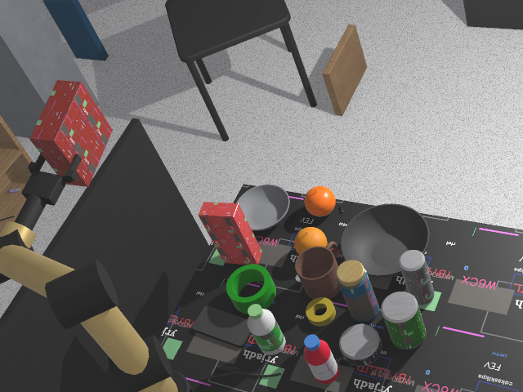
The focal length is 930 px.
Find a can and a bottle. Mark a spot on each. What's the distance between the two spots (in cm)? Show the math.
Can: at (404, 320), depth ≈ 182.8 cm
Bottle: at (265, 330), depth ≈ 192.7 cm
Offset in the image plane ≈ 27.5 cm
Depth offset = 192.7 - 182.8 = 9.9 cm
Distance = sqrt(offset in the image plane^2 + depth offset^2) = sqrt(27.5^2 + 9.9^2) = 29.2 cm
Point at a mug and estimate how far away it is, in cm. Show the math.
Location: (318, 267)
Opposite edges: (315, 247), (319, 296)
Size in the image = sqrt((319 - 315)^2 + (296 - 247)^2) = 49 px
Physical size ≈ 11.0 cm
Distance from the camera = focal length * physical size / size in the image = 930 * 11.0 / 49 = 208.8 cm
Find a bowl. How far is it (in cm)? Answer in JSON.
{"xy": [384, 238], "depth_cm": 210.3}
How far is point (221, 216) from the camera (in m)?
2.044
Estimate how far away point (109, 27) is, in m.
4.509
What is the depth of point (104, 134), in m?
2.207
